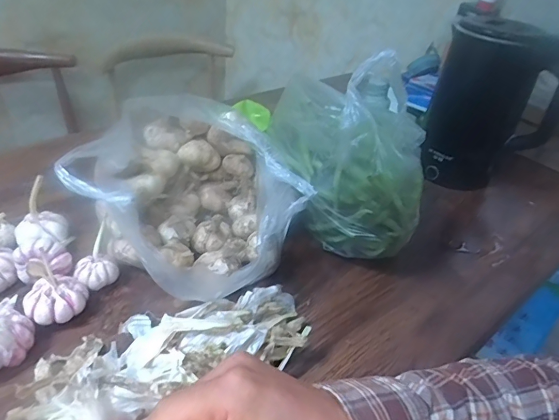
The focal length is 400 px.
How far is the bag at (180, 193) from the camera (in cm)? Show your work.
Endpoints: (123, 106), (275, 268)
True span ≈ 26.8 cm
Span in the image = √((275 − 123)² + (268 − 106)²) = 222 px
Depth = focal length × true span / span in the image = 400 × 26.8 / 222 = 48.3 cm
